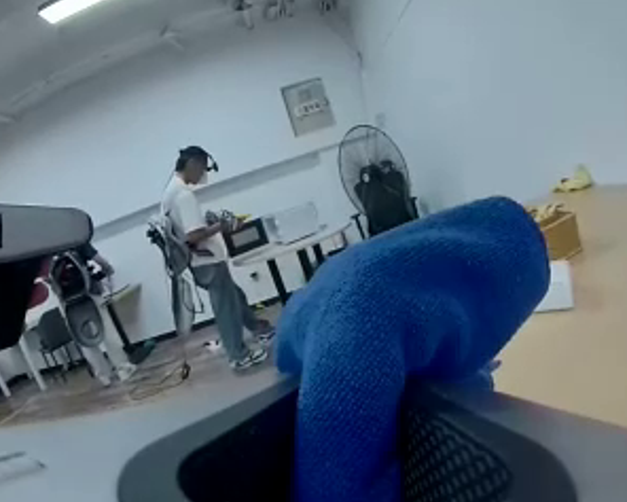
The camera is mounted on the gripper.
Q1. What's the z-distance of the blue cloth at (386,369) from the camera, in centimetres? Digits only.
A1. 8.1

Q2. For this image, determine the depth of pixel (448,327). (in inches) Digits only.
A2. 3.6

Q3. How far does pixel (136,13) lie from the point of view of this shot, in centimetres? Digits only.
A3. 253.3

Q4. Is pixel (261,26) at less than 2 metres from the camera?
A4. no

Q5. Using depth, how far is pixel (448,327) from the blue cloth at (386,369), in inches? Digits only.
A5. 1.0

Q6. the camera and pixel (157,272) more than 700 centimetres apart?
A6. no

